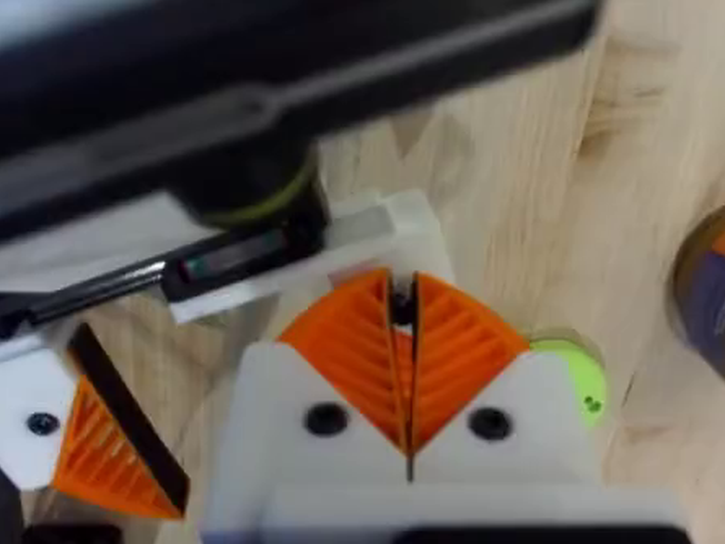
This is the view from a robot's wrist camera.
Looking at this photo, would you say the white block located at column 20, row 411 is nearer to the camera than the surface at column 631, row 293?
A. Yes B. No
A

